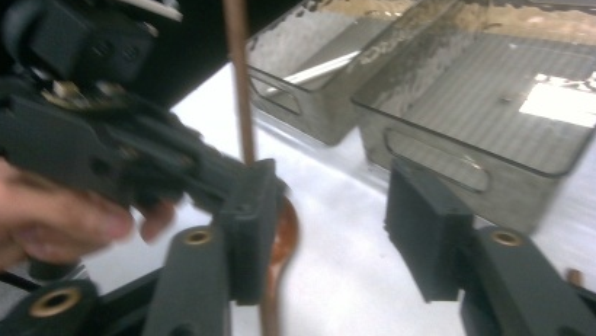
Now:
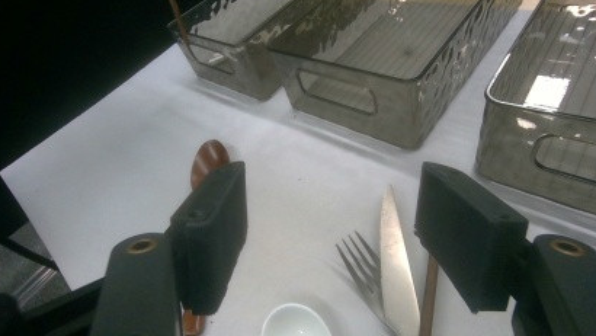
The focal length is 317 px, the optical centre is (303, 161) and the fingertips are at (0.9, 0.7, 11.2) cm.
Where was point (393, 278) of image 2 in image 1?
out of view
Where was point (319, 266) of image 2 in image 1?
out of view
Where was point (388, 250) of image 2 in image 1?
out of view
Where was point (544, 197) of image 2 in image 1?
out of view
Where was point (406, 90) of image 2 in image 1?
[545, 184]
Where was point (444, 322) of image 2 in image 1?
out of view
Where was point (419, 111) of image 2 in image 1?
[545, 199]
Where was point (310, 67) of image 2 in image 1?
[404, 130]
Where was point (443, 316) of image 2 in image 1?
out of view
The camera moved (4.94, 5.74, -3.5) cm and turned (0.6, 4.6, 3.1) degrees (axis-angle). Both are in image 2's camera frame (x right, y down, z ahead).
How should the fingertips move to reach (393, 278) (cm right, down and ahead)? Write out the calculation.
Same point in image 1: out of view, so can't triangulate
Depth ≈ 20.1 cm
Right of the camera = (x - centre x) × depth / focal length = (393 - 303) × 20.1 / 317 = 5.7 cm
Down from the camera = (y - centre y) × depth / focal length = (278 - 161) × 20.1 / 317 = 7.4 cm
From the fingertips = (right, down, depth) - fingertips = (5.7, 7.4, 20.1) - (0.9, 0.7, 11.2) = (4.8, 6.7, 8.9) cm
Would the fingertips close on that exact spot? no
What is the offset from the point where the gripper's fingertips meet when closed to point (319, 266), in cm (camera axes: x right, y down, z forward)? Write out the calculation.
Same point in image 1: out of view, so can't triangulate
Depth ≈ 23.0 cm
Right of the camera = (x - centre x) × depth / focal length = (319 - 303) × 23.0 / 317 = 1.2 cm
Down from the camera = (y - centre y) × depth / focal length = (266 - 161) × 23.0 / 317 = 7.6 cm
From the fingertips = (right, down, depth) - fingertips = (1.2, 7.6, 23.0) - (0.9, 0.7, 11.2) = (0.3, 6.9, 11.8) cm
Would the fingertips close on that exact spot? no
